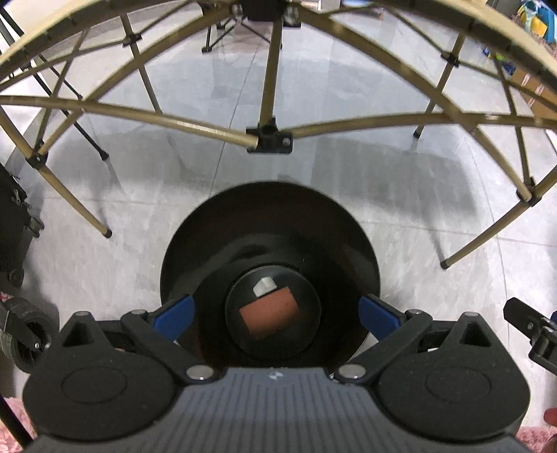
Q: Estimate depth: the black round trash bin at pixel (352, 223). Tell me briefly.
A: The black round trash bin at pixel (352, 223) sits about 10.4 inches away.
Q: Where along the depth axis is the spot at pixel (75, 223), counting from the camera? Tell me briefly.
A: Estimated at 22.1 inches.
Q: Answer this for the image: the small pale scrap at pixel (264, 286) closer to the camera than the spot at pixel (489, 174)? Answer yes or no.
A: yes
